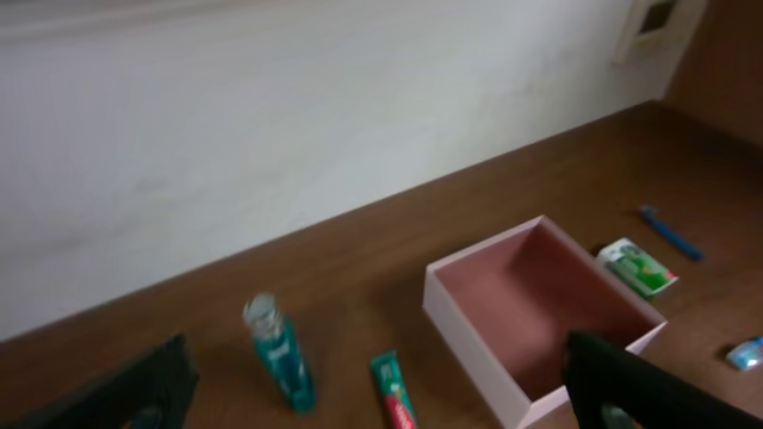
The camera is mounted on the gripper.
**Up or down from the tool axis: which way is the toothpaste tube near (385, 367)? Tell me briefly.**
Move down.

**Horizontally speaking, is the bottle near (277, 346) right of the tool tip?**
Nope

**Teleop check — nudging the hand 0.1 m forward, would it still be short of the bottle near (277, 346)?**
Yep

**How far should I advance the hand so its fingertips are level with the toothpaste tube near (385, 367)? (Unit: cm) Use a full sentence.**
Projected onto the approach axis, the distance from the fingertips to the toothpaste tube near (385, 367) comes to 27.6 cm.

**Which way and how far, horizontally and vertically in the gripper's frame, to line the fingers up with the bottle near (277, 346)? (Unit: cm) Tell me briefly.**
Go 9.9 cm left and 19.8 cm down.

